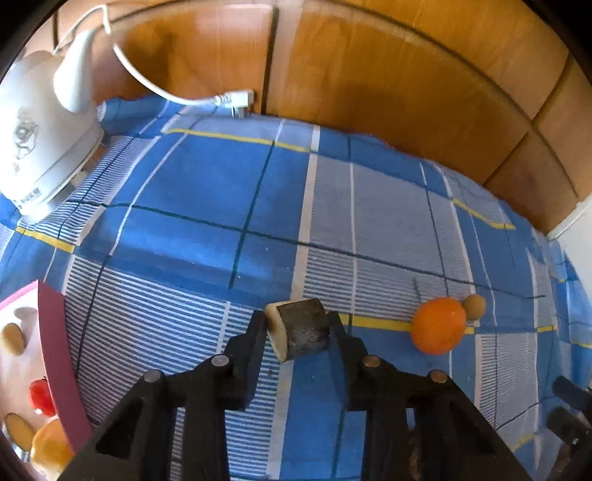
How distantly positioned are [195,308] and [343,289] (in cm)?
9.6

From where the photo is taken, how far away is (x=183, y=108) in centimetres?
22.4

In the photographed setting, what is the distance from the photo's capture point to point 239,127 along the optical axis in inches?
8.38

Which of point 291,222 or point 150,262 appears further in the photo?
point 291,222

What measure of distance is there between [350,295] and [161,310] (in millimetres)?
122

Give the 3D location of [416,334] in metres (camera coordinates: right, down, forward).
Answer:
(0.081, 0.051, 0.130)

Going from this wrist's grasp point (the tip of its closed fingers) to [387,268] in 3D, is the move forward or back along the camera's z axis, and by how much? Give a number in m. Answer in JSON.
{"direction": "forward", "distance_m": 0.033}

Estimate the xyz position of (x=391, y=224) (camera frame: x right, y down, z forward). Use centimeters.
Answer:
(8.5, -2.9, 18.5)

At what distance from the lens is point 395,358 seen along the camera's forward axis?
133mm

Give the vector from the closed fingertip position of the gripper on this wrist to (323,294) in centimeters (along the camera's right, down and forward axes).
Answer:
(1.9, -1.1, 1.4)

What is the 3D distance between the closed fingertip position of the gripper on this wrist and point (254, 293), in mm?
27

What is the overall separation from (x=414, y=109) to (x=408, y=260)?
207mm

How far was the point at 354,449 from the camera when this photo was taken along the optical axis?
100 millimetres

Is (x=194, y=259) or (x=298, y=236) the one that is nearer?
(x=194, y=259)

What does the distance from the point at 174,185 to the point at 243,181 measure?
5.7 centimetres

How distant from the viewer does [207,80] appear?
208mm

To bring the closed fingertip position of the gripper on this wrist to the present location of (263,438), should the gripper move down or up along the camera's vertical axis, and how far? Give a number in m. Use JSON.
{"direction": "down", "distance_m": 0.066}

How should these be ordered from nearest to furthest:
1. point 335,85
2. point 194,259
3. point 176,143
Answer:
1. point 194,259
2. point 176,143
3. point 335,85

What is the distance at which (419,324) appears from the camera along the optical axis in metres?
0.129

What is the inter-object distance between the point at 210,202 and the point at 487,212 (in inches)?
14.23

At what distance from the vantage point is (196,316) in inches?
4.79

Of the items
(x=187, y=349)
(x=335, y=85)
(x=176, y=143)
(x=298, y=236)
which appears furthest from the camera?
(x=335, y=85)

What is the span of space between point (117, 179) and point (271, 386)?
218 mm

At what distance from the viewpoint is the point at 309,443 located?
99 millimetres

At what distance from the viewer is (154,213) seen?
0.472 ft

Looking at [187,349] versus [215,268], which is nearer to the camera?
[187,349]

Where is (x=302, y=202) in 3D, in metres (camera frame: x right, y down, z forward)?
(0.006, -0.043, 0.176)
